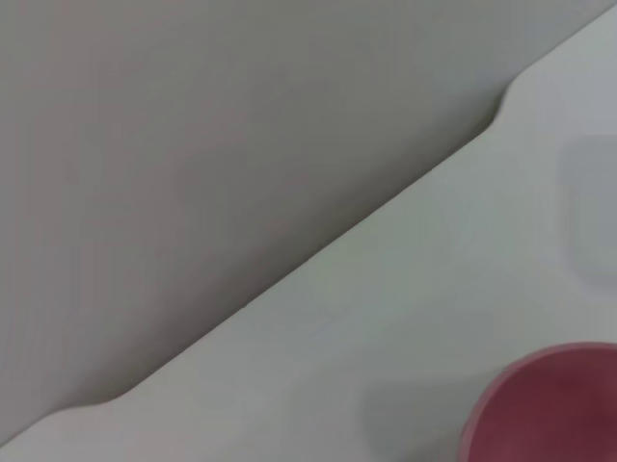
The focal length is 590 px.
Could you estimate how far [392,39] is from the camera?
1.223 feet

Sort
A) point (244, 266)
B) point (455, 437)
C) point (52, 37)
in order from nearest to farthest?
point (52, 37), point (455, 437), point (244, 266)

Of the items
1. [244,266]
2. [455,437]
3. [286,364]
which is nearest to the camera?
[455,437]

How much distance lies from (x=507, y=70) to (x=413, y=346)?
235 mm

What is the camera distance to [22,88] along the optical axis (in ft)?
0.897

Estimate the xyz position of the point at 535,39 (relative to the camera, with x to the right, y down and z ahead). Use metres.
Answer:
(0.176, -0.146, 0.447)

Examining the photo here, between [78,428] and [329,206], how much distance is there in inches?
8.86

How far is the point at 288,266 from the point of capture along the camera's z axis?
44.3 cm

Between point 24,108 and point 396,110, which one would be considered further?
point 396,110

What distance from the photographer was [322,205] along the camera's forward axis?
42.6 centimetres

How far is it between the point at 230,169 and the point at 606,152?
0.249 metres

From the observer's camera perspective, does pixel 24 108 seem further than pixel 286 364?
No

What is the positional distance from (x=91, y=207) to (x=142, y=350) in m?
0.128

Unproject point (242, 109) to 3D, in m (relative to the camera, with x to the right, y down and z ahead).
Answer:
(-0.035, -0.073, 0.343)

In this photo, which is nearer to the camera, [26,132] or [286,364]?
[26,132]

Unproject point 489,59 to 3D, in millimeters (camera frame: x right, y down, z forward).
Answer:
(136, -127, 432)

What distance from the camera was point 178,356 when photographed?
1.298 ft

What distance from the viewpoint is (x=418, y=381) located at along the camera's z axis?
337 millimetres

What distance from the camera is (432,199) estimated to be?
413 mm

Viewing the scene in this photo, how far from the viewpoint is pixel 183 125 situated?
12.92 inches

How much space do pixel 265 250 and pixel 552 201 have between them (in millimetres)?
195

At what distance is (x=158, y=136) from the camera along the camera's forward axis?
324 millimetres

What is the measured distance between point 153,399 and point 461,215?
0.236 m
